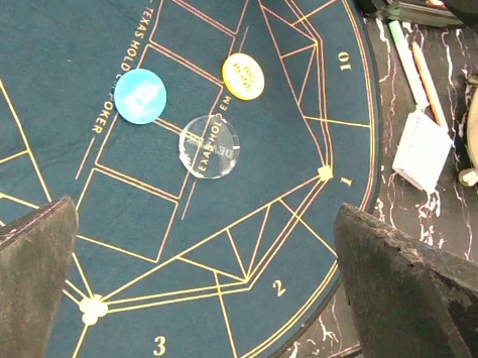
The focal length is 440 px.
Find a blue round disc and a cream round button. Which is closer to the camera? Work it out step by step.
Blue round disc: at (139, 88), depth ≈ 40.1 cm
Cream round button: at (241, 70), depth ≈ 45.7 cm
Comparison: 40.1 < 45.7
Closer: blue round disc
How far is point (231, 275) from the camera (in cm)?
44.1
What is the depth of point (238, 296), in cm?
44.3
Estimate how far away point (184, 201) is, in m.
0.423
